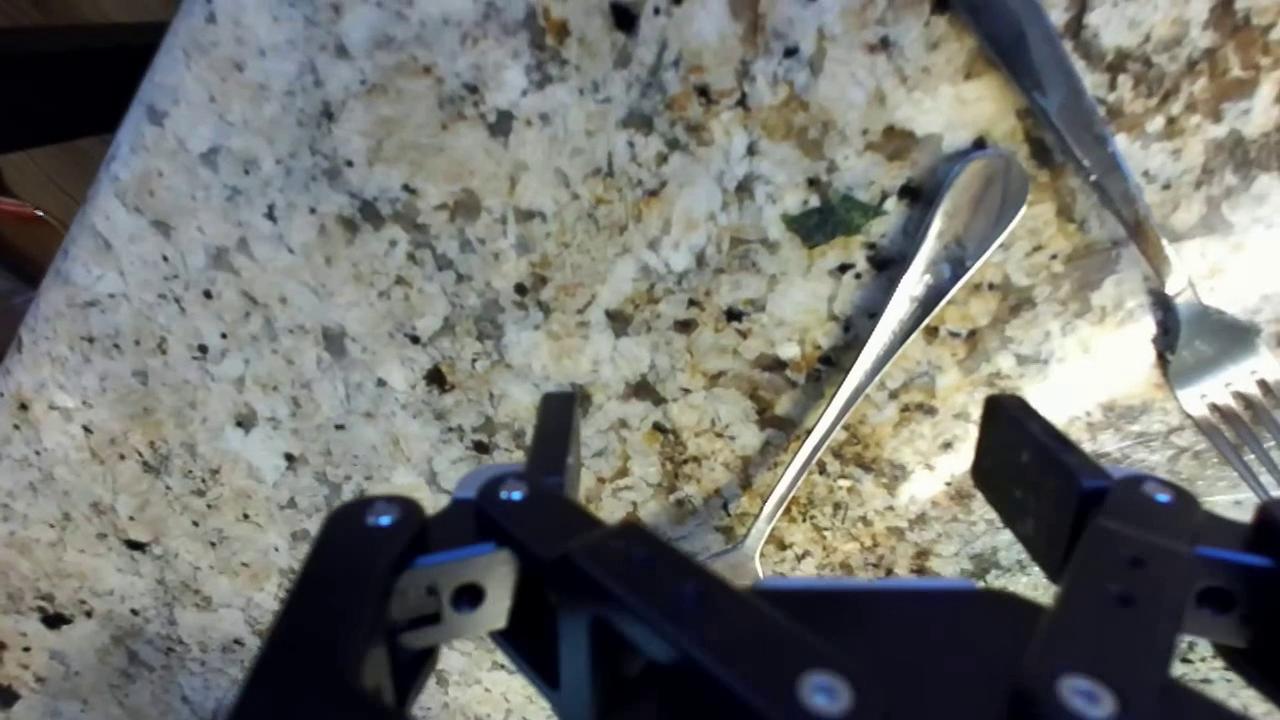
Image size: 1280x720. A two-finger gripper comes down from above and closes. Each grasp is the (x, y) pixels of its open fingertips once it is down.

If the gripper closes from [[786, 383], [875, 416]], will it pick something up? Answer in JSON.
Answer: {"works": false, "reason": "slips"}

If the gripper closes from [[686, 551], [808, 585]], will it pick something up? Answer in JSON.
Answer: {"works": false, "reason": "slips"}

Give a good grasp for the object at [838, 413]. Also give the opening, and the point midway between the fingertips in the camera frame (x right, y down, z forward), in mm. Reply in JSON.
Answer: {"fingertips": [[743, 458], [823, 493]], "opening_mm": 29, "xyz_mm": [45, 37, 237]}

